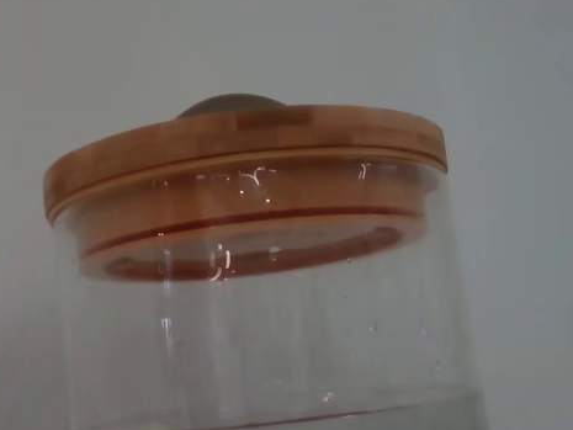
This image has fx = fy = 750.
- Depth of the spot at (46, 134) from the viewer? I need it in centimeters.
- About 38.0cm.
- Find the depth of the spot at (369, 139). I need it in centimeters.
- About 22.7cm.
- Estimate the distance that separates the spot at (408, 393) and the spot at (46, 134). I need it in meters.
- About 0.255m.
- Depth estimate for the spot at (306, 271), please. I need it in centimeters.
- About 26.2cm.
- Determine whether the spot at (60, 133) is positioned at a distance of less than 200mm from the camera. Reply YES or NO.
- NO.
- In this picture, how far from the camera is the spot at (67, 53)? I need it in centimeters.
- About 39.6cm.
